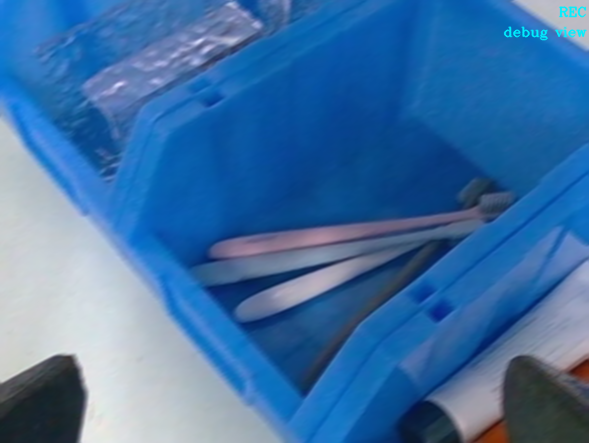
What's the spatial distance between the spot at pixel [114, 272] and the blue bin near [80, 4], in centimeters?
16.5 centimetres

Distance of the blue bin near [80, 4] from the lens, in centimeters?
44.6 centimetres

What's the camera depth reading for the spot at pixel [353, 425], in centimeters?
29.8 centimetres

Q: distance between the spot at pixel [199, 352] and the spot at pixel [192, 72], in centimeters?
15.0 centimetres

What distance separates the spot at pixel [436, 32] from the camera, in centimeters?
44.0 centimetres

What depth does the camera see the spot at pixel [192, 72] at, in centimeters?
36.9 centimetres

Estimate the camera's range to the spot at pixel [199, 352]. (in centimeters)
39.3 centimetres

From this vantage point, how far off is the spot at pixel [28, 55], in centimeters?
43.7 centimetres

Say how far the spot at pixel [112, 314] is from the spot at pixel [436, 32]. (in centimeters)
25.5 centimetres

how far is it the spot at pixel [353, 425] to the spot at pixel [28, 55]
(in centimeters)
29.7 centimetres

